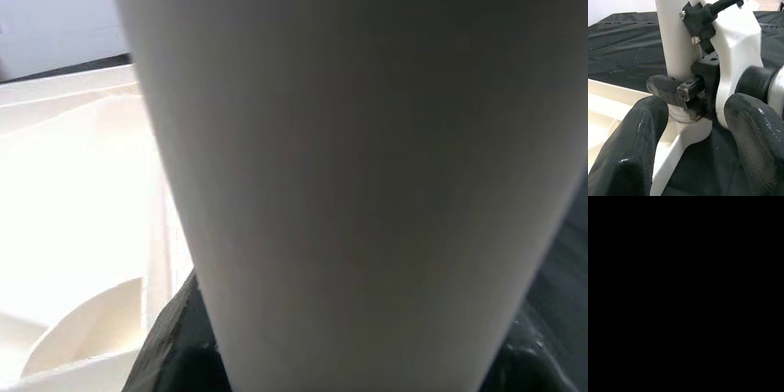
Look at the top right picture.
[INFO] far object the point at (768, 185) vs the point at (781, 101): the point at (781, 101)
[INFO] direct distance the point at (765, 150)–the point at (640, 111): 4.8 centimeters
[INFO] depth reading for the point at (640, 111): 7.6 centimeters
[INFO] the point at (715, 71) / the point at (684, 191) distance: 13.8 centimeters
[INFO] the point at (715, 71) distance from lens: 14.0 centimeters
